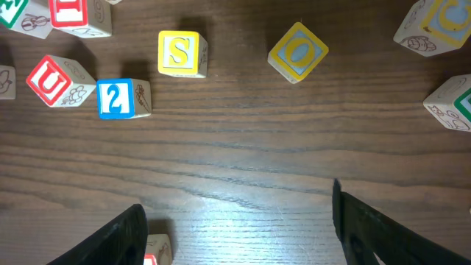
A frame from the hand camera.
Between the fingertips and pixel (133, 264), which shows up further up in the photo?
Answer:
the fingertips
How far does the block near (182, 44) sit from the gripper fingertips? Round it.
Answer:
13 centimeters
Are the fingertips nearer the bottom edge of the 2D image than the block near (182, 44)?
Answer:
yes
